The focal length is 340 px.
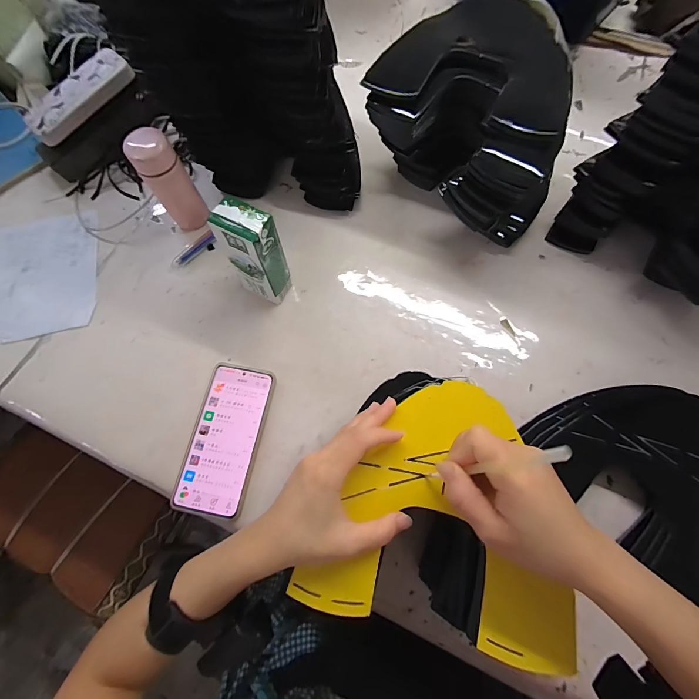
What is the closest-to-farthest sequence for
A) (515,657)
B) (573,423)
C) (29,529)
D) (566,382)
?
(515,657) < (573,423) < (566,382) < (29,529)

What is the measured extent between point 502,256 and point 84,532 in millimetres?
782

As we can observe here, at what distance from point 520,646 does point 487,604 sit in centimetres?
3.1

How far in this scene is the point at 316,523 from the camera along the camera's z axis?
23.5cm

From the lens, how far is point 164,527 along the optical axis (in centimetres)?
56.5

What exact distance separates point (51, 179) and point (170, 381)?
39.2 centimetres

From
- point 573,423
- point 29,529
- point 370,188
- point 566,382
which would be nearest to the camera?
point 573,423

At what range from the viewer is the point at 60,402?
1.365 ft

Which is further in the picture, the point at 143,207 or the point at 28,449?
the point at 28,449

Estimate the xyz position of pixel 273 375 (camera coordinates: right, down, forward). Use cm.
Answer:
(-9.1, 3.1, 40.4)

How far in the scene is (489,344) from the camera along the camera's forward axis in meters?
0.416

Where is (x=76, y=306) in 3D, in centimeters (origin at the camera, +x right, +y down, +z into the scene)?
(-36.0, -5.7, 44.4)

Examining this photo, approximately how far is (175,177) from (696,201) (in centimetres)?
59.1

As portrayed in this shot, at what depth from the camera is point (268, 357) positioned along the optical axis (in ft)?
1.381

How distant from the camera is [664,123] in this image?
0.313 m

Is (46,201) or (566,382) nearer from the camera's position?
(566,382)

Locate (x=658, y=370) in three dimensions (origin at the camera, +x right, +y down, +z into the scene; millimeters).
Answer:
(359, 24, 392)

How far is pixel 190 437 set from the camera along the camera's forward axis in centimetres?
38.4

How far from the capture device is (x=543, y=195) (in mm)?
429

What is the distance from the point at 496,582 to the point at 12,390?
0.561m

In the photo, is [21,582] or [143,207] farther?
[21,582]

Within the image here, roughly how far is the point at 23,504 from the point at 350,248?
696 mm

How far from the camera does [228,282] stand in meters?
0.453
